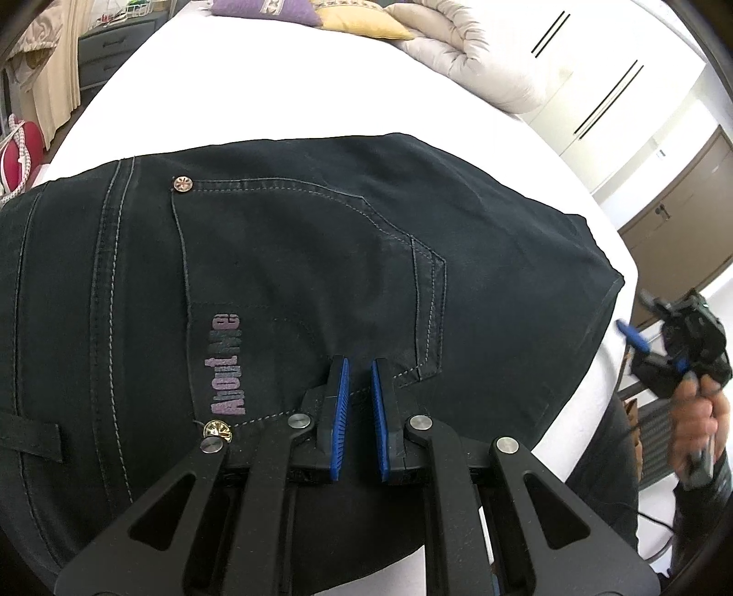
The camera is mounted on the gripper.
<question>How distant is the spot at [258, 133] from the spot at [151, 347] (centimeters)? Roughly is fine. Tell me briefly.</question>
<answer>A string stretched from the spot at [151, 347] to the spot at [258, 133] would measure 20cm.</answer>
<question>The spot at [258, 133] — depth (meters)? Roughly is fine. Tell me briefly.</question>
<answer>Looking through the camera, the spot at [258, 133] is about 0.21m away.</answer>
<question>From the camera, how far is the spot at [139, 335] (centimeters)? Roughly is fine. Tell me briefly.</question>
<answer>The spot at [139, 335] lies at roughly 10cm from the camera.</answer>
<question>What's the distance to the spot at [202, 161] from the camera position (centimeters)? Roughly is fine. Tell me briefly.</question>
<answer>In this image, the depth of the spot at [202, 161] is roughly 16cm.</answer>
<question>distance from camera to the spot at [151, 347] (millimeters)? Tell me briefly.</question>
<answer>In camera coordinates, the spot at [151, 347] has a depth of 100mm.</answer>
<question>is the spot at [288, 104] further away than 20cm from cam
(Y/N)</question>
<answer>Y</answer>
